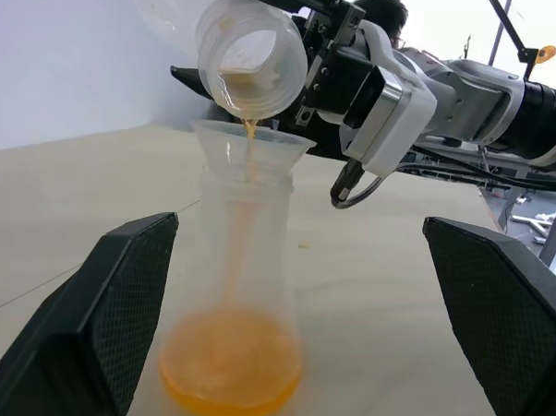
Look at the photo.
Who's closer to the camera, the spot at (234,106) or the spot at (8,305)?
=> the spot at (234,106)
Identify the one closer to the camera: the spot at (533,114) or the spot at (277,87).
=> the spot at (277,87)
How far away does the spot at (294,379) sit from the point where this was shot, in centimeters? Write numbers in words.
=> twenty-two centimetres
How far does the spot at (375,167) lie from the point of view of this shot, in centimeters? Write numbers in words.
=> seventeen centimetres
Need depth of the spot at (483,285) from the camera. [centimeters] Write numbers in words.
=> seven centimetres
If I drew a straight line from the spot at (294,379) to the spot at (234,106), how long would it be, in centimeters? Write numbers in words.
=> sixteen centimetres
